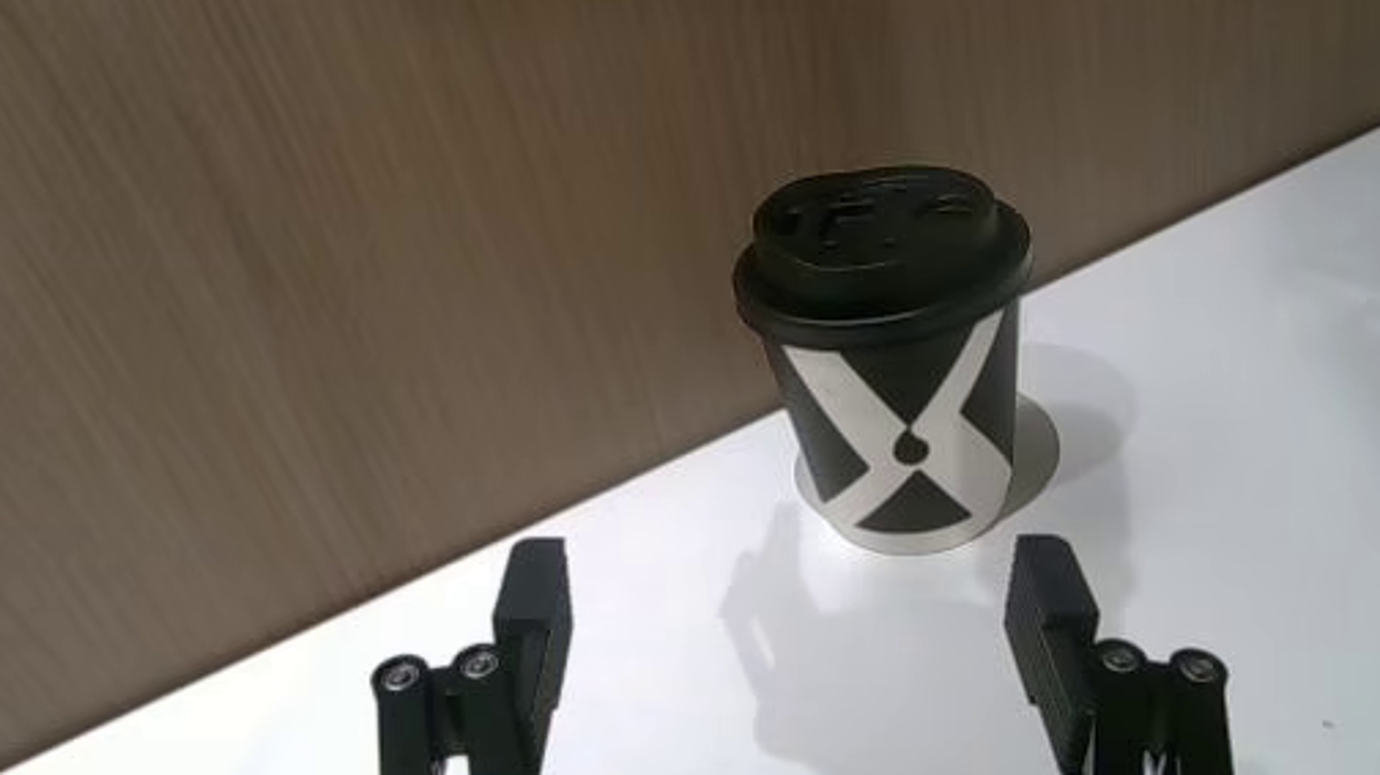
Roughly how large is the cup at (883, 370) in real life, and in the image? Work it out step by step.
Physical span ≈ 12.1 cm
Edge pixels: (883, 171), (883, 551)
Span in the image = 551 - 171 = 380 px
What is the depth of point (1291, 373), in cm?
38.6
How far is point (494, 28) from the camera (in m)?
0.336
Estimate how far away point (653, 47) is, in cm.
36.1
